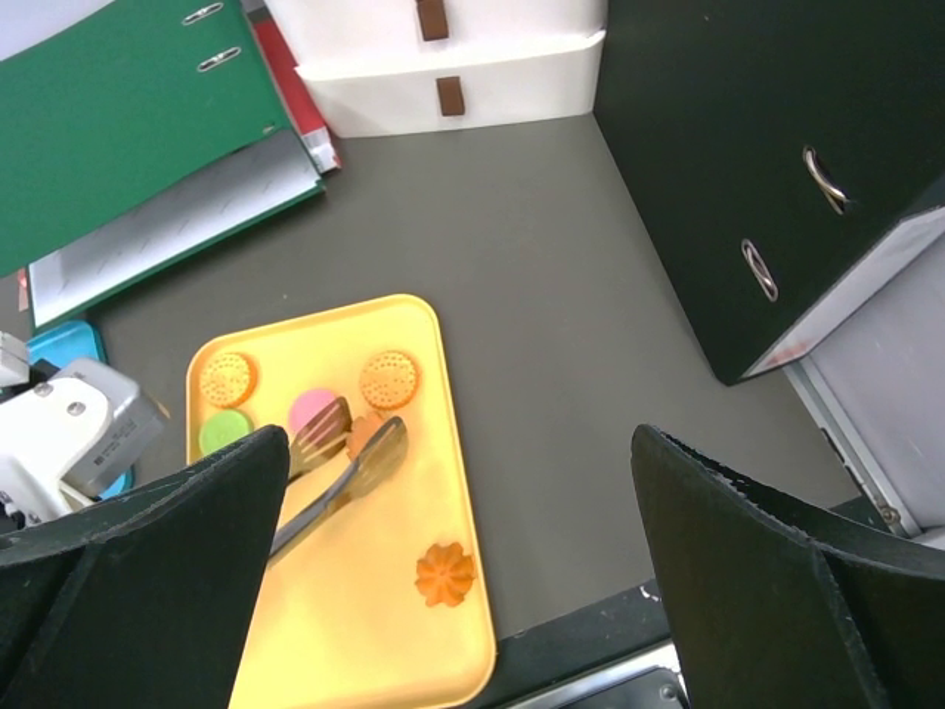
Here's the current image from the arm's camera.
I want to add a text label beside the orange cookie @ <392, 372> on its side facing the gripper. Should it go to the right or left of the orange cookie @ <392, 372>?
Right
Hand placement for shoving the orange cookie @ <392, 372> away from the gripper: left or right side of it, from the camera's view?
Right
